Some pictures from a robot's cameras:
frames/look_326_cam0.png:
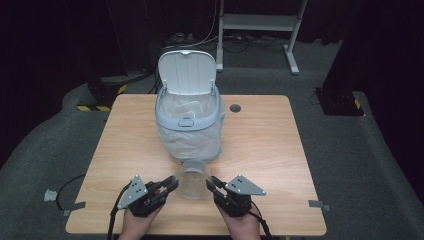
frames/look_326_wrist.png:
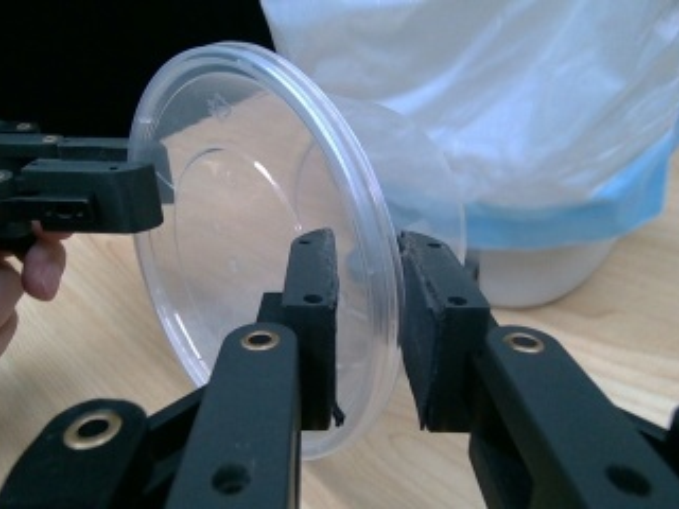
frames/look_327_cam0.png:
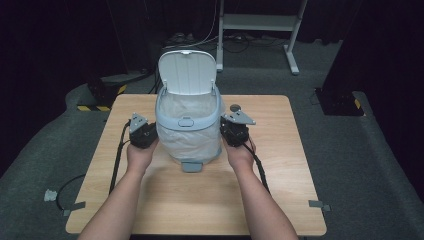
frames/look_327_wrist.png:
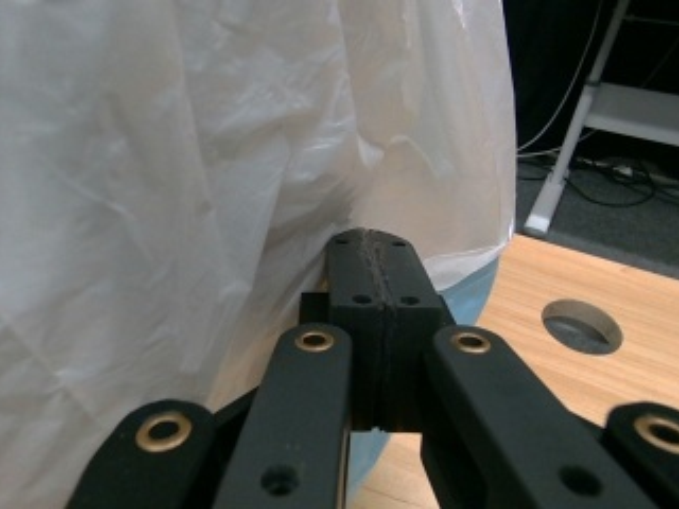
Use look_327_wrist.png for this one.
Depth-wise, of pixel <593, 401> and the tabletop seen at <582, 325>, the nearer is pixel <593, 401>.
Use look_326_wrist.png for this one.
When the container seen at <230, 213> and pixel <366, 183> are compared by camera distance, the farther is the container seen at <230, 213>.
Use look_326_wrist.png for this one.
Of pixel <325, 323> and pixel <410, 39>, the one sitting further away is pixel <410, 39>.
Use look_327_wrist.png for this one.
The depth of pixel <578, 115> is 1.490m.
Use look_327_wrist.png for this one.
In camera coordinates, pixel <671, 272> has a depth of 1.332m.
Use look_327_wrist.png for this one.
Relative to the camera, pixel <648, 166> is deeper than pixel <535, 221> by 0.319m.
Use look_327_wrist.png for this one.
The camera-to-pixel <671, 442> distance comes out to 0.057m.
